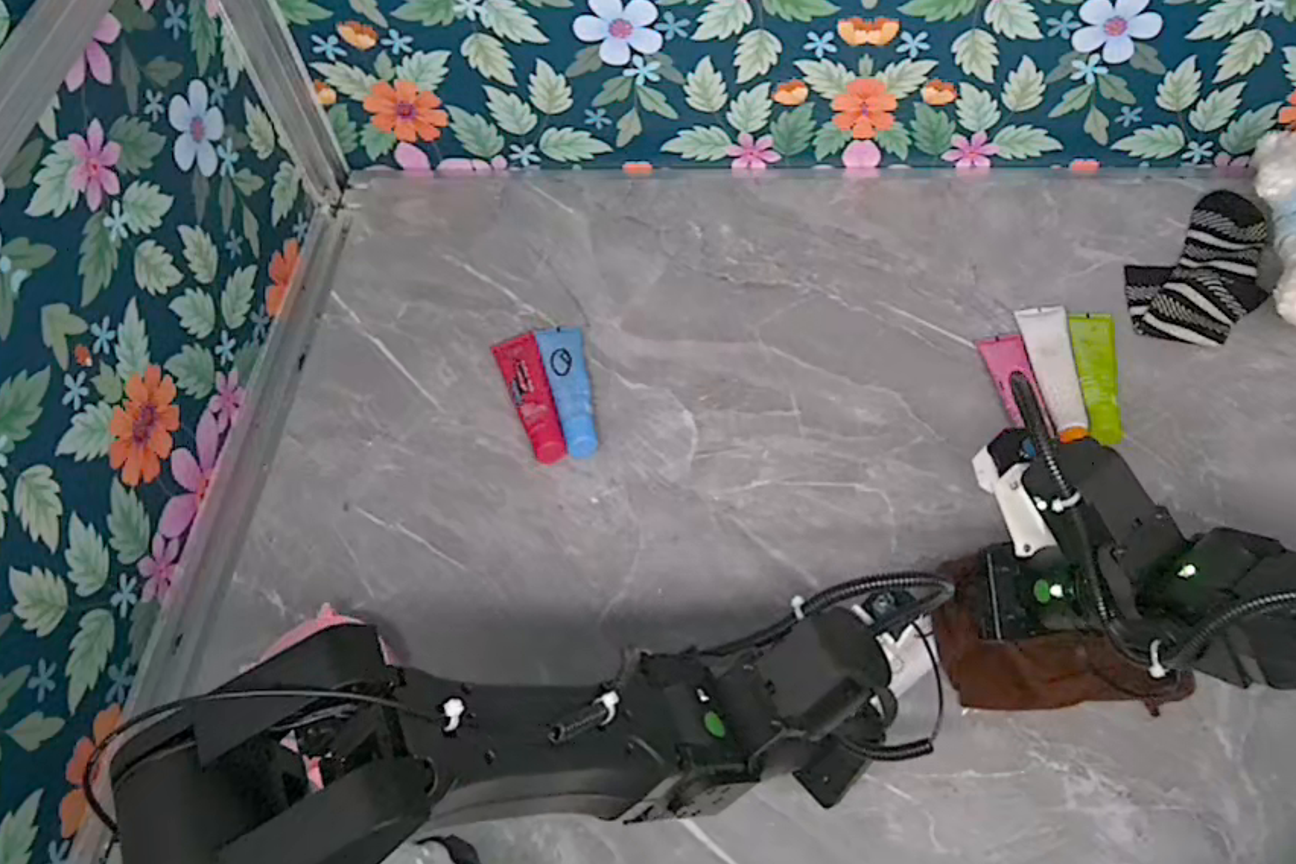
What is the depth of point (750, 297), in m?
1.119
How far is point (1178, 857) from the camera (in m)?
0.803
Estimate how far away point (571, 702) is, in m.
0.555
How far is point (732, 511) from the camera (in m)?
0.972
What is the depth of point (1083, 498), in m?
0.678
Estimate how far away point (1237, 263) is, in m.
1.117
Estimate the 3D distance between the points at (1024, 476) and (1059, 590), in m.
0.088
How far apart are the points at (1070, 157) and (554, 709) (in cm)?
89.0
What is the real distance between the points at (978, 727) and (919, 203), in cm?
55.9
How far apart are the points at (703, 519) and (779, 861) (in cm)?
27.8
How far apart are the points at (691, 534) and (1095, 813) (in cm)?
38.4
